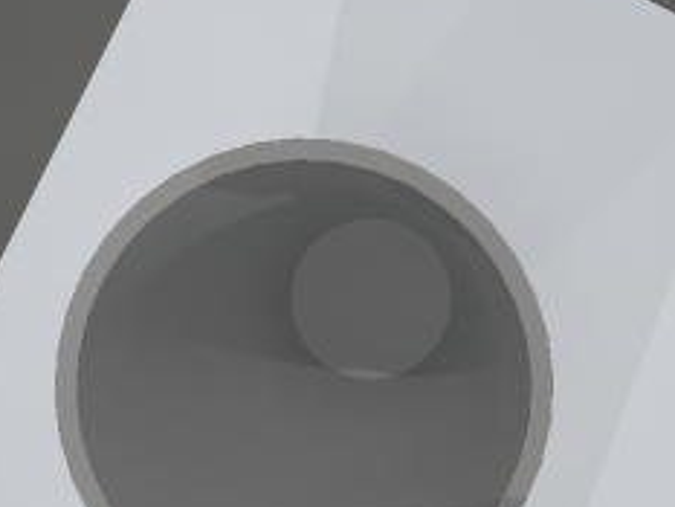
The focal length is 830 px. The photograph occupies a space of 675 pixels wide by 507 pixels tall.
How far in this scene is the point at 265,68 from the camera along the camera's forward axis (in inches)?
8.95

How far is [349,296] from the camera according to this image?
22.4 centimetres

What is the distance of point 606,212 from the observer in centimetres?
21.8

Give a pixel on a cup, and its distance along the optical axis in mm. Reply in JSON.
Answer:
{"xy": [305, 386], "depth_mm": 206}

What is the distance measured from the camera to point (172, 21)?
0.230 meters

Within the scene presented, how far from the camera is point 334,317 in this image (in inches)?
8.85

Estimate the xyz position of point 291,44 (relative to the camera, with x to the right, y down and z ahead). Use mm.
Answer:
(-12, -57, 226)

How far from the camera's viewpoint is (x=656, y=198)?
21.6cm

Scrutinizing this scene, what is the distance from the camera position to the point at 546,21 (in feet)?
0.711

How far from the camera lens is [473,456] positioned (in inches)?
5.47
